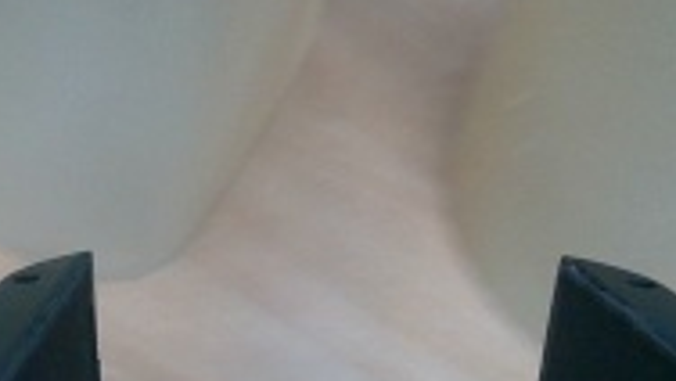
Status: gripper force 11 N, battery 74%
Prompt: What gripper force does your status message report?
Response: 11 N

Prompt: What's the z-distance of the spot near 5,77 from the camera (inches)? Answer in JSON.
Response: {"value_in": 6.0}

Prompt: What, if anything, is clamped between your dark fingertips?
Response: Nothing

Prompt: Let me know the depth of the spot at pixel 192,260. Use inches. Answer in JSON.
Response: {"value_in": 8.5}

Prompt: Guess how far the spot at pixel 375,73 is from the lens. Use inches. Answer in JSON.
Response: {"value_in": 11.0}

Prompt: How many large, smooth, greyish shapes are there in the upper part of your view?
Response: Two

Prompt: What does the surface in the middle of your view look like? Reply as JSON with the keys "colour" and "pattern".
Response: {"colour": "pale pinkish beige", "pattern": "faint blurry streaks"}

